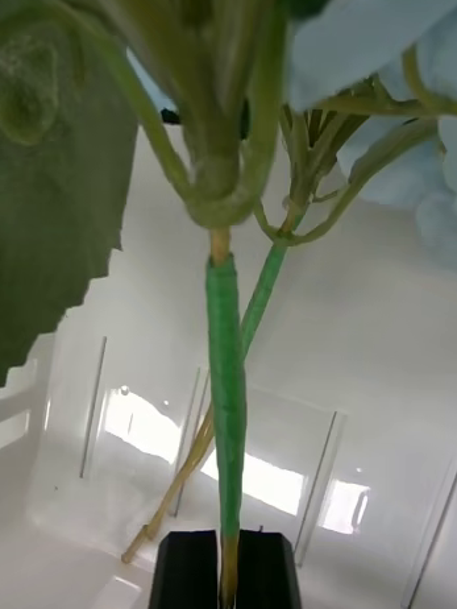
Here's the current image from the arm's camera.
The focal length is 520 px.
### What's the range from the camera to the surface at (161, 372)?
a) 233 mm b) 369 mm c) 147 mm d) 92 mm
a) 233 mm

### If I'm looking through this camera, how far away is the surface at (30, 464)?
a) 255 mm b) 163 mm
a) 255 mm

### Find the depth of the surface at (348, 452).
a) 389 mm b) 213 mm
b) 213 mm

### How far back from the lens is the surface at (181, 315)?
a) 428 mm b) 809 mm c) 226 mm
c) 226 mm

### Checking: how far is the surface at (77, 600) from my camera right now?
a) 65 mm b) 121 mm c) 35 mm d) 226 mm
d) 226 mm

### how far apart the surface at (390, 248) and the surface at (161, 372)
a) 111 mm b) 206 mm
a) 111 mm

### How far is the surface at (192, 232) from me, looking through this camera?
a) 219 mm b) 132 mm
a) 219 mm

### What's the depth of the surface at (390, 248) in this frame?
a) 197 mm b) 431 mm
a) 197 mm

